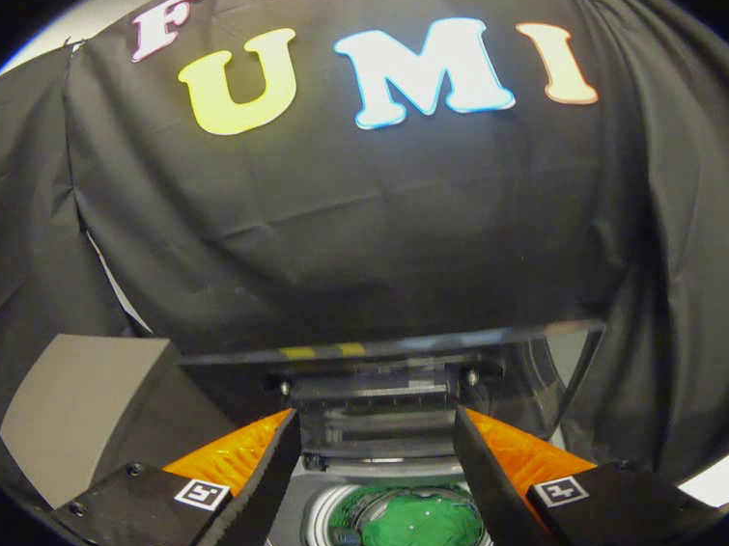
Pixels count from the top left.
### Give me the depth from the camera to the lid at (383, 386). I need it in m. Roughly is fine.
It's about 0.23 m away.

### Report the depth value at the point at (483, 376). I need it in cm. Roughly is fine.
Around 23 cm.

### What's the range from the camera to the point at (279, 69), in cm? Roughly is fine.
Roughly 59 cm.

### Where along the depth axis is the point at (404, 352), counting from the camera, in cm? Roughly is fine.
About 22 cm.

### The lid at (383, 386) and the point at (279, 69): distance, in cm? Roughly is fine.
Looks like 78 cm.

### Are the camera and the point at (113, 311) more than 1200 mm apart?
No

